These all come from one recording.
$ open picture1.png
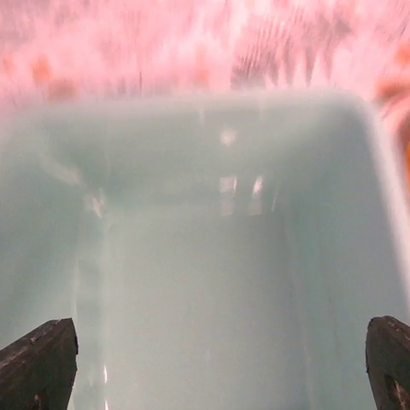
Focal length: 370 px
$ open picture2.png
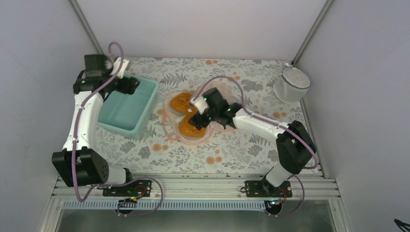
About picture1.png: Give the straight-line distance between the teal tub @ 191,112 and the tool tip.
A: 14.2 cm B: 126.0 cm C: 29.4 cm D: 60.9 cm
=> A: 14.2 cm
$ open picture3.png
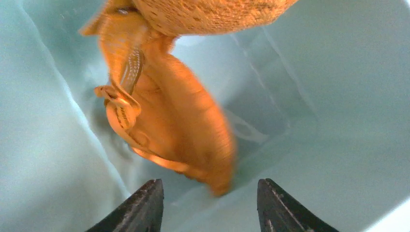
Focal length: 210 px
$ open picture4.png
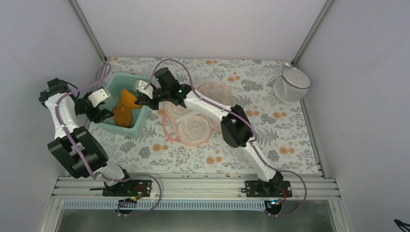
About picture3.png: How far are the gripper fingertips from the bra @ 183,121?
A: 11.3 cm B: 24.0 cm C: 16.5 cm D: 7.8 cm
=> D: 7.8 cm
